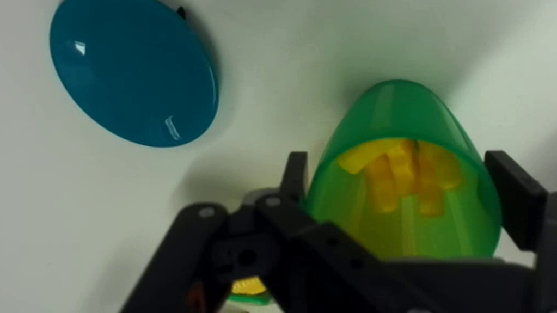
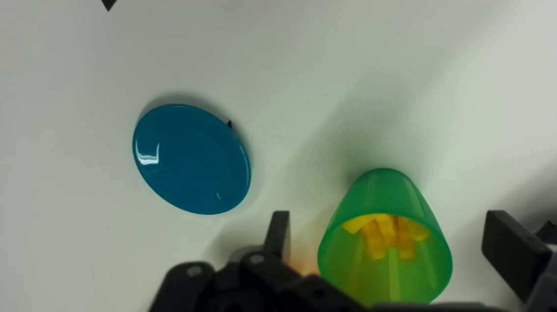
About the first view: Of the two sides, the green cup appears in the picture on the right.
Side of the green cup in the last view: right.
